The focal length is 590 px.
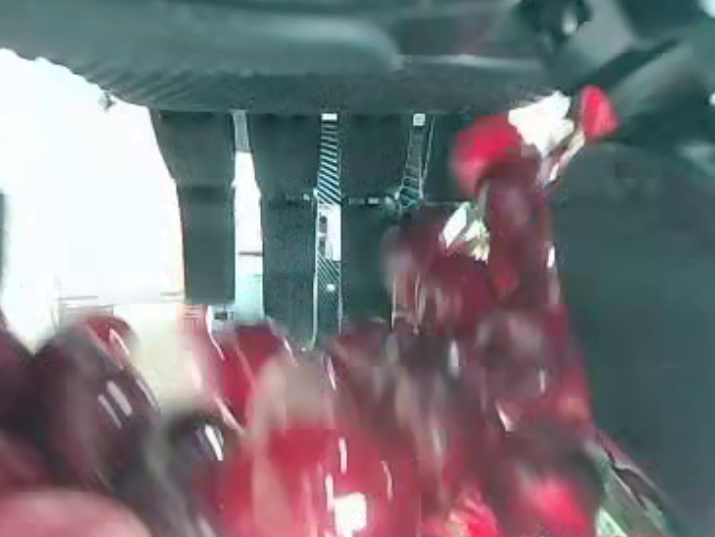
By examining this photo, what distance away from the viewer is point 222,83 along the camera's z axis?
8.0 cm

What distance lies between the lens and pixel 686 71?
56mm

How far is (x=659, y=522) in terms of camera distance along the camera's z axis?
0.067m

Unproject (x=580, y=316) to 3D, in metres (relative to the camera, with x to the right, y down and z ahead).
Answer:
(0.026, 0.006, 0.070)

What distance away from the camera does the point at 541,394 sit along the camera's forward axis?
0.076 meters

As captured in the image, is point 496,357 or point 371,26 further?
point 496,357

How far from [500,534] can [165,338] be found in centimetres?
5.1

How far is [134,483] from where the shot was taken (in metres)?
0.077

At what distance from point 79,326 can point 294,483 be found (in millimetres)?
35

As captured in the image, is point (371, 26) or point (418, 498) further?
point (418, 498)

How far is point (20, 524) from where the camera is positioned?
0.216ft

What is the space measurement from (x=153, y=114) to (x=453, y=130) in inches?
2.37

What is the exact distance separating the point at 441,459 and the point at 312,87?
5.5 centimetres

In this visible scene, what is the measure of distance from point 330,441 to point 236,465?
13 millimetres

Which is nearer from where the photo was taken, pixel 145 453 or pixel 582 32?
pixel 582 32

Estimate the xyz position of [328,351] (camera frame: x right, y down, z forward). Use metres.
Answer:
(-0.004, 0.012, 0.087)

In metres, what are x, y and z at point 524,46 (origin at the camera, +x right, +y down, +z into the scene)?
(0.015, -0.021, 0.058)

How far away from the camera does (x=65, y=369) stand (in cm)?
7.6

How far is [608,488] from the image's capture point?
0.230 ft

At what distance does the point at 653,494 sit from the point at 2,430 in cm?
7.8

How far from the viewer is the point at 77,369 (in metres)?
0.076
